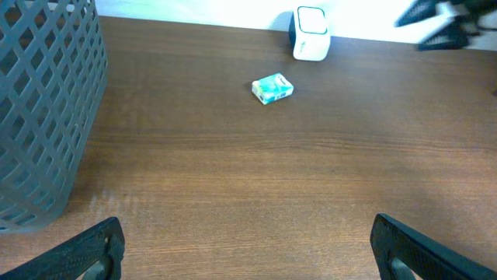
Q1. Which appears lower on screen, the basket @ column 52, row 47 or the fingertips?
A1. The fingertips

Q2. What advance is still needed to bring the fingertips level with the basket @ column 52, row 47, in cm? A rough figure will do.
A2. About 22 centimetres

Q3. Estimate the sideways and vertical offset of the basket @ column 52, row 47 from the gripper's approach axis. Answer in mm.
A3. Left 219 millimetres; up 43 millimetres

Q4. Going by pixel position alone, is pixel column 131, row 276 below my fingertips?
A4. Yes

